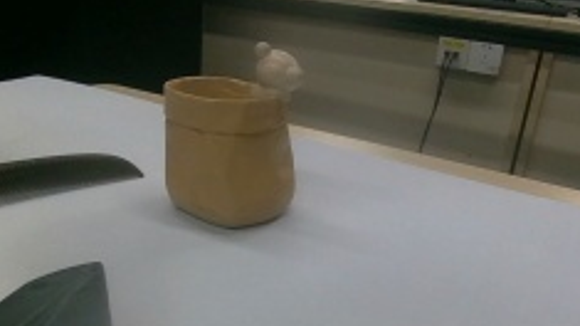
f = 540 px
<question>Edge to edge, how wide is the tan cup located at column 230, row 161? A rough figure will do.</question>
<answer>8 centimeters</answer>
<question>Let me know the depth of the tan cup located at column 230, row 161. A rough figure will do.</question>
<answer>31 centimeters</answer>
